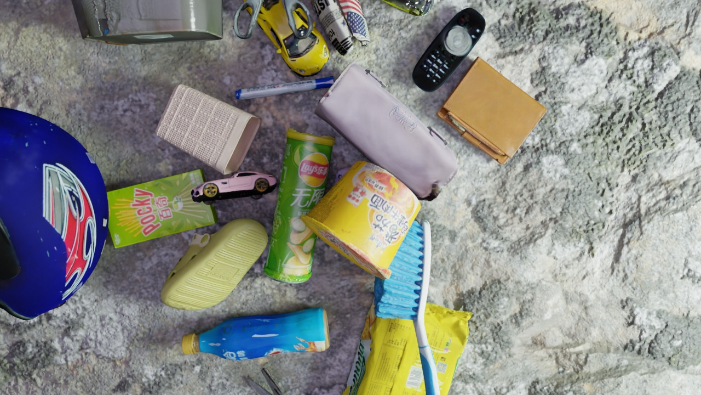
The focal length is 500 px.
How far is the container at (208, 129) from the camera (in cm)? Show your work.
Edge pixels: (165, 109), (248, 149)
Real size across the view ≈ 13.1 cm
Size in the image = √((248 − 165)² + (149 − 109)²) = 92 px
Distance = focal length × real size ÷ size in the image = 500 × 13.1 ÷ 92 = 71.2 cm
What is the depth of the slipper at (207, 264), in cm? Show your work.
Edge pixels: (248, 218), (177, 308)
Real size across the view ≈ 16.9 cm
Size in the image = √((248 − 177)² + (308 − 218)²) = 115 px
Distance = focal length × real size ÷ size in the image = 500 × 16.9 ÷ 115 = 73.5 cm
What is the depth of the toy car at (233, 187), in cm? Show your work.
Edge pixels: (191, 191), (277, 182)
Real size across the view ≈ 12.5 cm
Size in the image = √((277 − 191)² + (191 − 182)²) = 86 px
Distance = focal length × real size ÷ size in the image = 500 × 12.5 ÷ 86 = 72.7 cm
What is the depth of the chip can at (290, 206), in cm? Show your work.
Edge pixels: (311, 134), (284, 282)
Real size across the view ≈ 22.0 cm
Size in the image = √((311 − 284)² + (282 − 134)²) = 150 px
Distance = focal length × real size ÷ size in the image = 500 × 22.0 ÷ 150 = 73.3 cm
